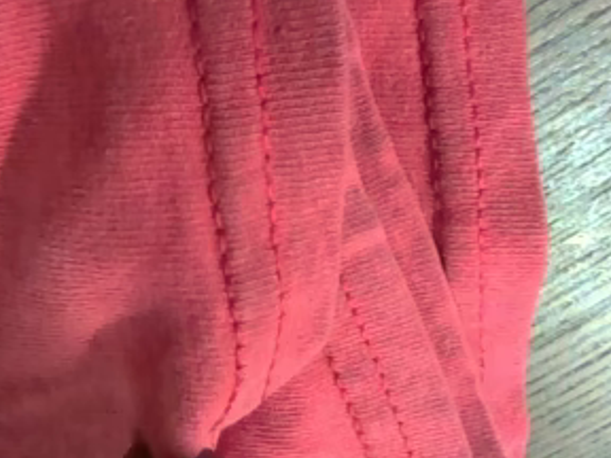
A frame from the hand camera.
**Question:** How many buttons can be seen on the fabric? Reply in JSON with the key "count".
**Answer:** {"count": 0}

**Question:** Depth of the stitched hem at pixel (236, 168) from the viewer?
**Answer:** roughly 3.4 inches

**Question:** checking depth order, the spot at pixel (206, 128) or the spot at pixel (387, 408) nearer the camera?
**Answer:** the spot at pixel (206, 128)

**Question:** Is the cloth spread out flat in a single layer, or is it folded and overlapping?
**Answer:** Folded and overlapping

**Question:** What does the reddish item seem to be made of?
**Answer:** It seems to be made of a soft knitted fabric, like T-shirt material.

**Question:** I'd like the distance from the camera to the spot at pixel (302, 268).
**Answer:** roughly 3.7 inches

